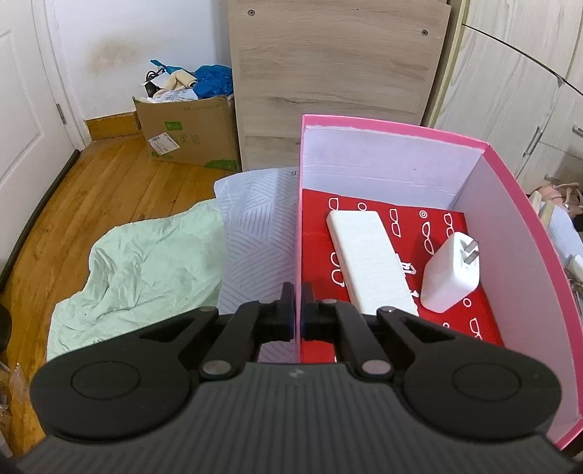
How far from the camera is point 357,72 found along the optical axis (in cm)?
50.4

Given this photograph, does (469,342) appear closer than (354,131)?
Yes

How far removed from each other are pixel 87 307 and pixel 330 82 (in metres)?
0.759

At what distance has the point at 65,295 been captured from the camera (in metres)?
0.548

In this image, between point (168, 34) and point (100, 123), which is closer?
point (168, 34)

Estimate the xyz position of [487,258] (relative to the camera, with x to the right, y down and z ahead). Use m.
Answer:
(0.204, 0.033, 0.234)

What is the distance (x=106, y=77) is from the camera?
809 millimetres

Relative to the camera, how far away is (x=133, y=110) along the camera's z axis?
953 millimetres

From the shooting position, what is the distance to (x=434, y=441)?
0.113 feet

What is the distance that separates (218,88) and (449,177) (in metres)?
0.703

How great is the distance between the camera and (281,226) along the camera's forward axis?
0.871ft

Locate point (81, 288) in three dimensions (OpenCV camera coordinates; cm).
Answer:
(-59.5, 17.1, 57.1)

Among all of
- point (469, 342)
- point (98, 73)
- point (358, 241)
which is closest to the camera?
point (469, 342)

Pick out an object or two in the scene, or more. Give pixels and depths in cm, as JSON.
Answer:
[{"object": "pale striped sheet", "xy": [262, 233], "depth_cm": 26.4}, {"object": "cardboard carton", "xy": [190, 131], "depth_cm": 74.6}, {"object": "long white block", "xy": [367, 259], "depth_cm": 21.9}, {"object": "white charger", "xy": [449, 277], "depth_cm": 18.7}, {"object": "wood-grain panel", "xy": [327, 73], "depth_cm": 51.6}]

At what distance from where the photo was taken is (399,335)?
0.236 ft

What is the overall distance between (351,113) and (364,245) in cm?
46.4

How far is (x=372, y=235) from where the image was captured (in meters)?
0.237

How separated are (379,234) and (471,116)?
0.526 meters
